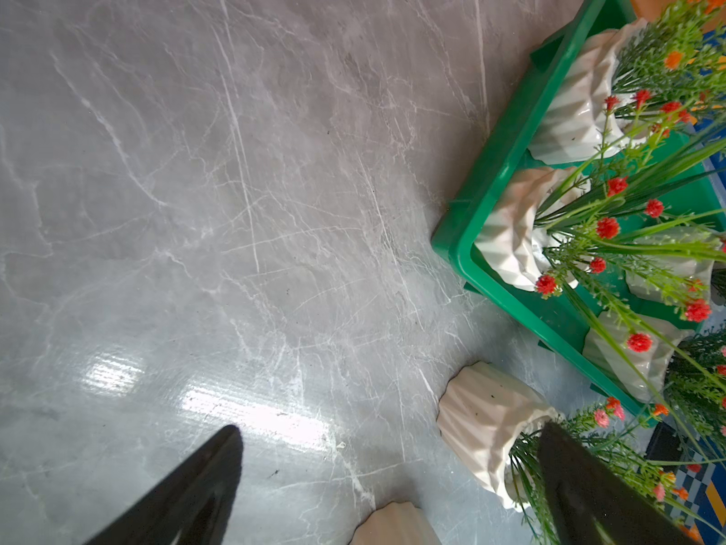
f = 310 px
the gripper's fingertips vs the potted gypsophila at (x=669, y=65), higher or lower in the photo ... lower
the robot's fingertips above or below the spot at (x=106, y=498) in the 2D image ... above
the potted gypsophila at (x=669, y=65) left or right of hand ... right
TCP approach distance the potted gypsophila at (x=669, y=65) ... 13cm
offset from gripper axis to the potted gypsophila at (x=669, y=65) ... right: 15cm, up: 11cm
